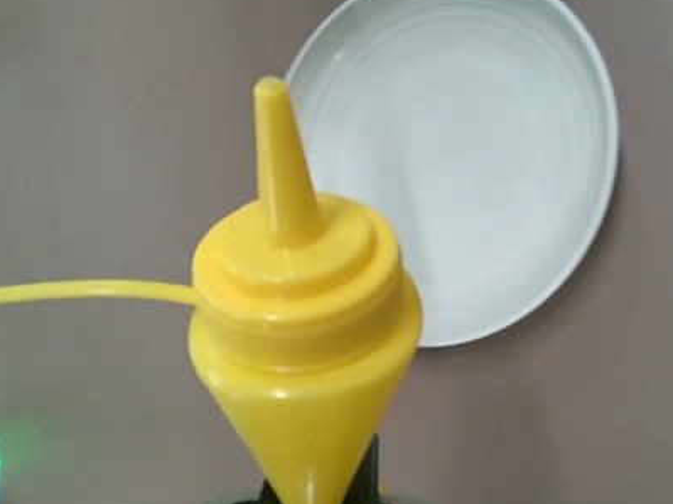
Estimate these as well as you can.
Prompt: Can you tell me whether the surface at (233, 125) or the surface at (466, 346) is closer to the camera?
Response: The surface at (466, 346)

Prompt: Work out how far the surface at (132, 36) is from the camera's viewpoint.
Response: 19.5 inches

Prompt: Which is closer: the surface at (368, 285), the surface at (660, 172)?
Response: The surface at (368, 285)

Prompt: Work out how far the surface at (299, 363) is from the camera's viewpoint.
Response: 4.4 inches

